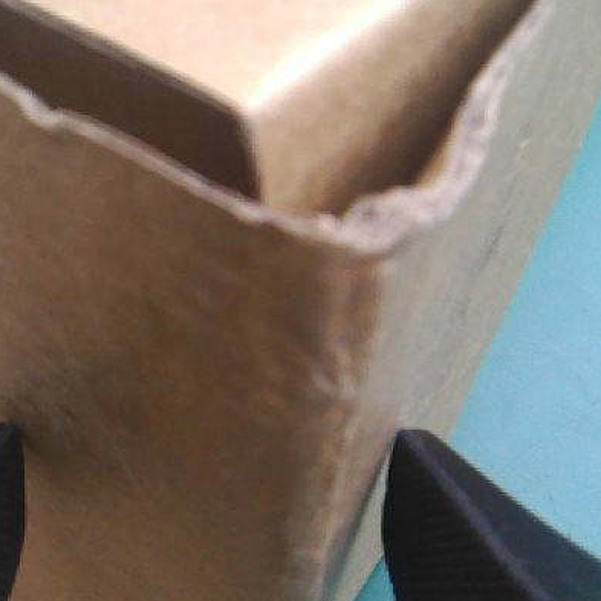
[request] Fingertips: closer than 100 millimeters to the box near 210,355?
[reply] Yep.
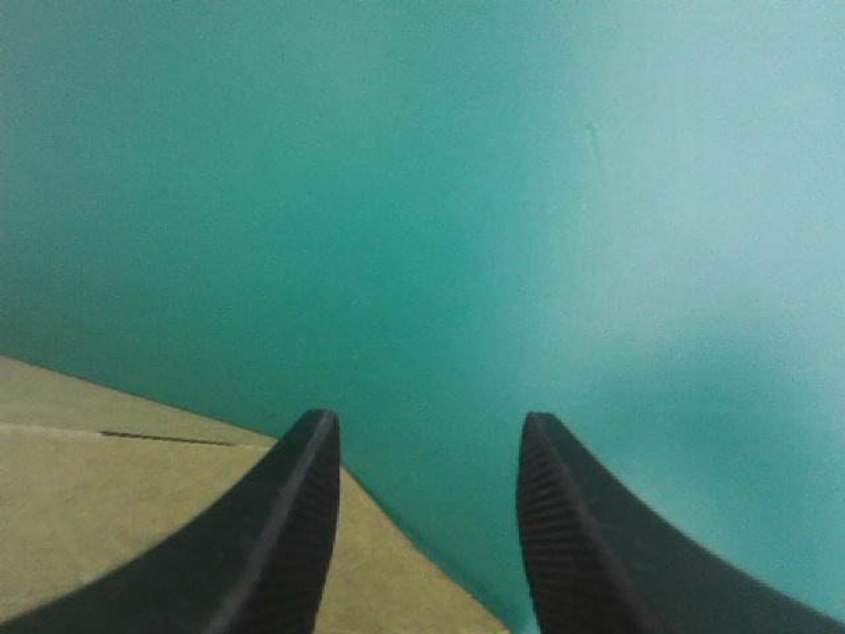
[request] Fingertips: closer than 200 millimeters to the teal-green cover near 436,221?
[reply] Yep.
